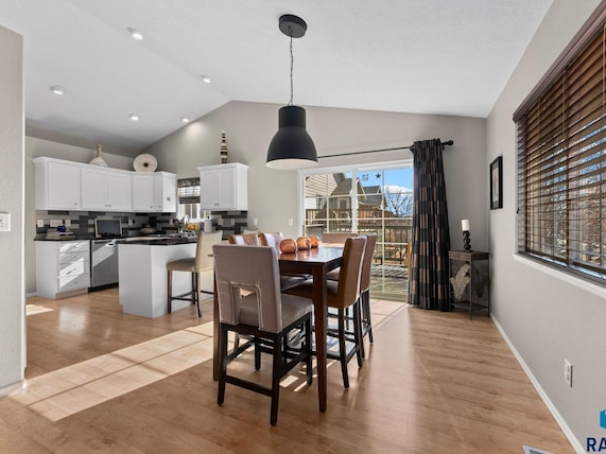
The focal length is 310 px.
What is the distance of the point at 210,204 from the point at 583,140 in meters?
4.83

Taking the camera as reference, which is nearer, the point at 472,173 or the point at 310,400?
the point at 310,400

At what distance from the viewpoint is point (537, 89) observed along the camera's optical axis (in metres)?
2.04

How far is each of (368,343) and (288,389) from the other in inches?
42.3

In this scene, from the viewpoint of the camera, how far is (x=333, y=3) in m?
2.08

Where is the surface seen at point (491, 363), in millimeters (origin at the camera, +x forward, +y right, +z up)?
(2463, 1486, -1075)

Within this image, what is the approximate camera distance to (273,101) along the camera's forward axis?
16.1 feet

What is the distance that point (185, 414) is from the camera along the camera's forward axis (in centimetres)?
181

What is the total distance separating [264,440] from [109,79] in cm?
470

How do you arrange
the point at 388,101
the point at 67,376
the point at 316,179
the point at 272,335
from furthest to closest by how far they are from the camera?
1. the point at 316,179
2. the point at 388,101
3. the point at 67,376
4. the point at 272,335

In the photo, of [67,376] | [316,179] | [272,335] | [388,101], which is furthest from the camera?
[316,179]

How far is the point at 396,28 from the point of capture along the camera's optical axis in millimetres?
2227

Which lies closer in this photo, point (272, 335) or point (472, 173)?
point (272, 335)

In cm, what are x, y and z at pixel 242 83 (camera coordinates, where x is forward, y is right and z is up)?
(432, -86, 204)

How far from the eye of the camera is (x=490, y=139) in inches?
140

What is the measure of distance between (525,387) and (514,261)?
103 cm

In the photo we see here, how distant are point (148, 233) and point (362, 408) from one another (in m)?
5.48

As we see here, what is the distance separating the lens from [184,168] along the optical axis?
592 cm

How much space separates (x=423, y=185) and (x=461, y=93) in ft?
3.68

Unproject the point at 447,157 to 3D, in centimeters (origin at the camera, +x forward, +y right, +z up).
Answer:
(402, 186, 90)

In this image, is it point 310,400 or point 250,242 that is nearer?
point 310,400

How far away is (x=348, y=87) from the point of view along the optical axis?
3.62m

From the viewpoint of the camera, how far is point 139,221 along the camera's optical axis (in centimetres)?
619
